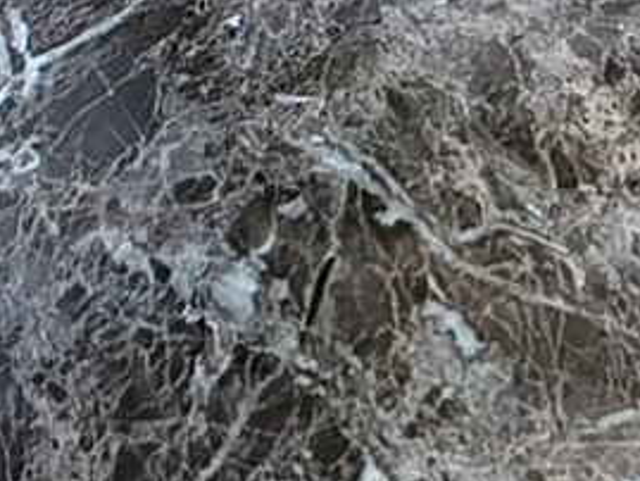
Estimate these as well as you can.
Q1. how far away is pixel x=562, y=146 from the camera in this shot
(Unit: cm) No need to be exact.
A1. About 20 centimetres.

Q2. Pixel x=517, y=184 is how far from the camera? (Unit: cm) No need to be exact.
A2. About 19 centimetres.

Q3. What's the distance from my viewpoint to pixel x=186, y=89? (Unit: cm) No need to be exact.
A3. About 21 centimetres.

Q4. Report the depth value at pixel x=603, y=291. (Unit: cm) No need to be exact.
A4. About 18 centimetres.

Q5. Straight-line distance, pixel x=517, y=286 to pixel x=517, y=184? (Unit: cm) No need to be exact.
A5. About 3 centimetres.

